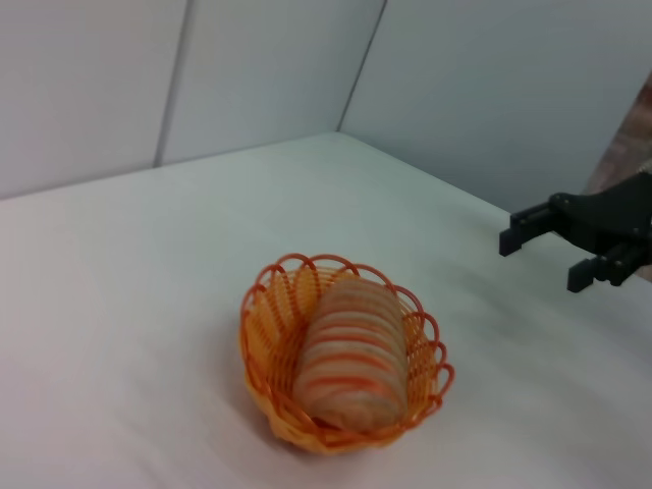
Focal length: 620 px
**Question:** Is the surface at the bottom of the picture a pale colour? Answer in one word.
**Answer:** Yes

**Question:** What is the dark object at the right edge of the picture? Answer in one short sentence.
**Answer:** It appears to be part of a black robot gripper.

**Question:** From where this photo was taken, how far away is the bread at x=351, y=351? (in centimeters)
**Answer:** 34.7 cm

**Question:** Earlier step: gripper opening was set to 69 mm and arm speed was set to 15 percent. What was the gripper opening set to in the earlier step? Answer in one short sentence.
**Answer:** The gripper opening was set to 69 mm.

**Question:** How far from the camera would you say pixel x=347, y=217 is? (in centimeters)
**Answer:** 67.0 cm

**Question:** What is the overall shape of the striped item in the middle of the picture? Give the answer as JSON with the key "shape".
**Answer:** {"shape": "oval"}

